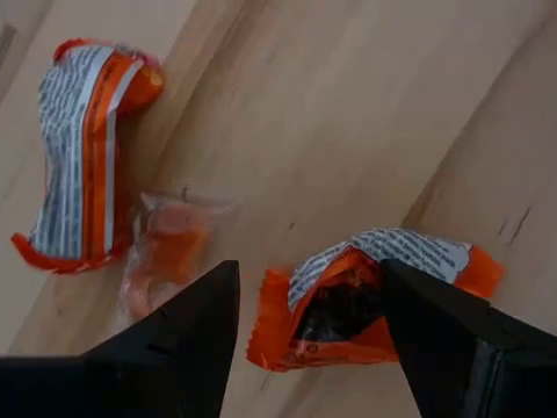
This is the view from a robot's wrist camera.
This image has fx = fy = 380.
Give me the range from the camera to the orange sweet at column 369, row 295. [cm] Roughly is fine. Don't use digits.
ten centimetres
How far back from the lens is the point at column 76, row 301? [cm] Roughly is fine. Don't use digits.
thirteen centimetres
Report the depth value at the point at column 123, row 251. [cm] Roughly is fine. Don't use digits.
twelve centimetres
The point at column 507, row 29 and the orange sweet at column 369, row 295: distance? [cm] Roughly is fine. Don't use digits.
nine centimetres
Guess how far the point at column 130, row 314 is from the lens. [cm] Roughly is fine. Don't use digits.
twelve centimetres
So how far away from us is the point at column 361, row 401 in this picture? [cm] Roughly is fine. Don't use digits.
twelve centimetres
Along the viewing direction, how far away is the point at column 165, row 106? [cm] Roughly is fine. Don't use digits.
twelve centimetres
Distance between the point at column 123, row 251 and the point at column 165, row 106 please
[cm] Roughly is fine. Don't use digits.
five centimetres
